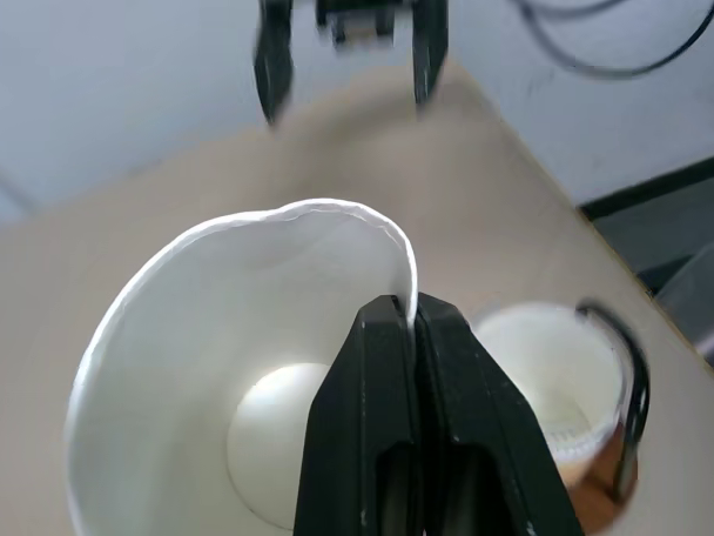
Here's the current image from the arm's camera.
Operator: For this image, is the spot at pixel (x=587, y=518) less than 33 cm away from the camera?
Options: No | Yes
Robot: Yes
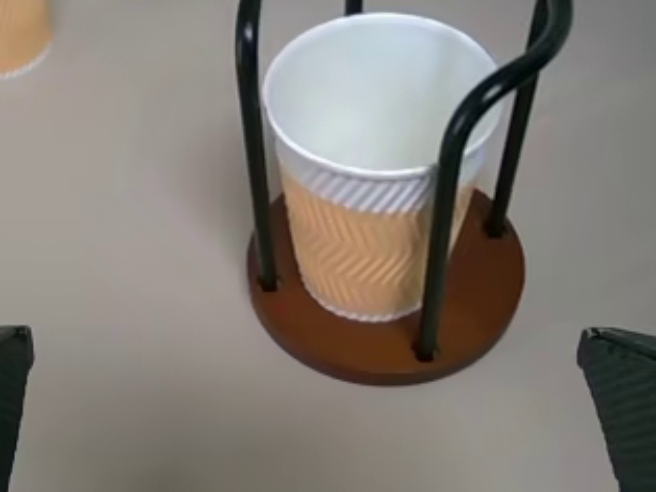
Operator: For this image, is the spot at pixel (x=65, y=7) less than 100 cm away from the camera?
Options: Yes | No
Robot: Yes
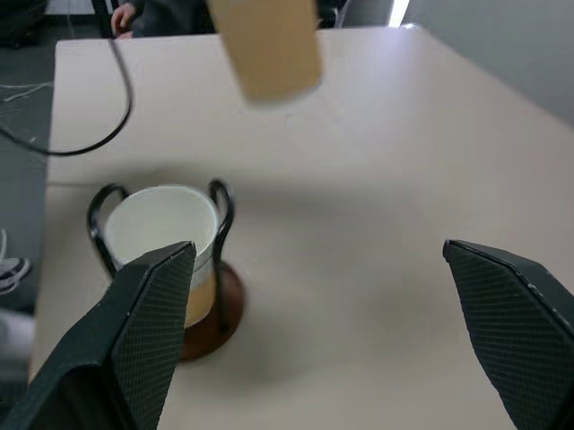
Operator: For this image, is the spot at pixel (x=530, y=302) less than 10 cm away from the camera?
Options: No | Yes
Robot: Yes
